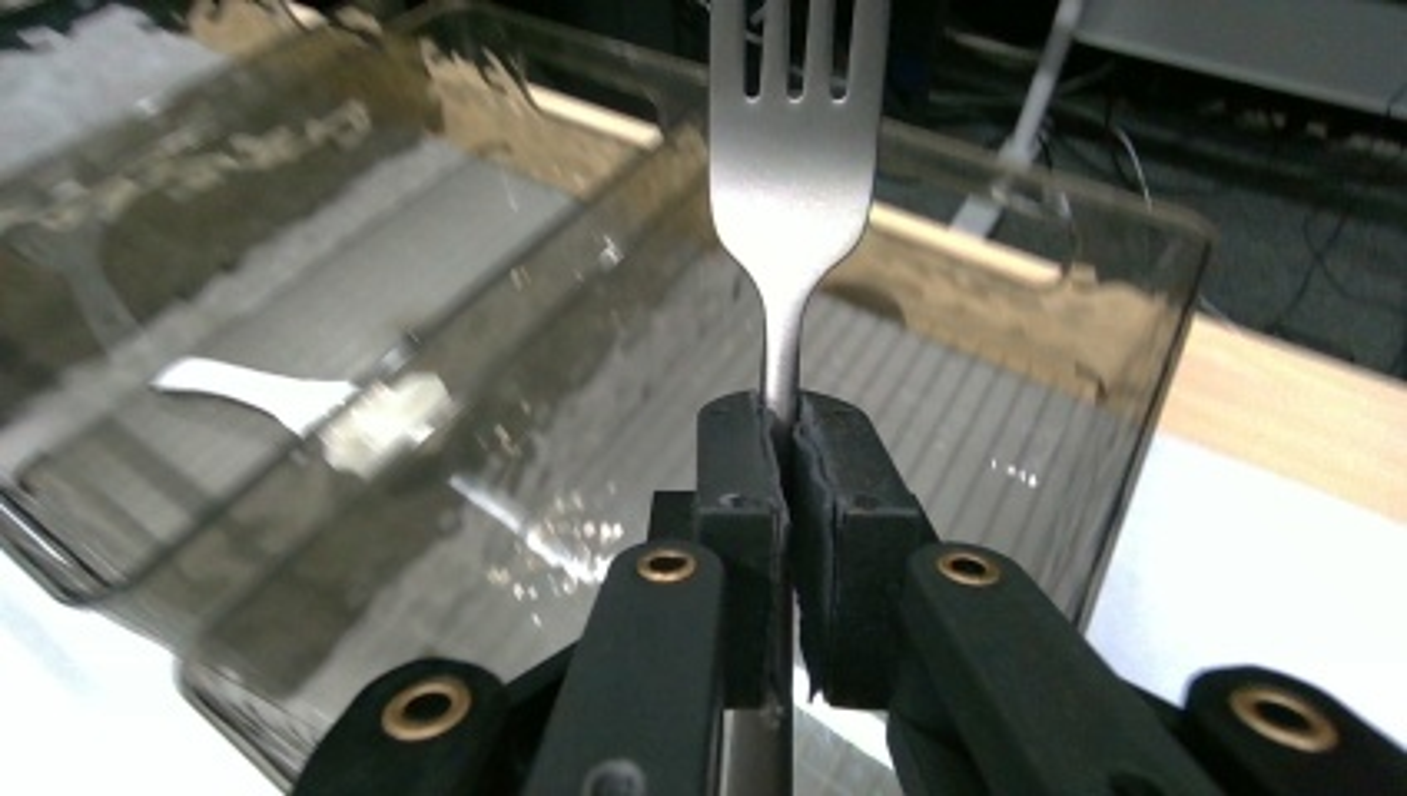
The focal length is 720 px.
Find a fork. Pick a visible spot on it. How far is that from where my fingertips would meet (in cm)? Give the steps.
Where the fingertips would meet: at (759, 440), depth ≈ 11.2 cm
Fork: at (788, 140), depth ≈ 8.5 cm
Forward = object depth − fingertip depth = 8.5 − 11.2 = -2.7 cm
Right of the fingertips ≈ 0.1 cm
Down from the fingertips ≈ -3.7 cm
Straight-line distance = √(forward² + right² + down²) = √((-2.7)² + 0.1² + (-3.7)²) = 4.6 cm
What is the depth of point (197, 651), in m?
0.14
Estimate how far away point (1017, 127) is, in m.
1.49
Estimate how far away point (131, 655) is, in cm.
22.0
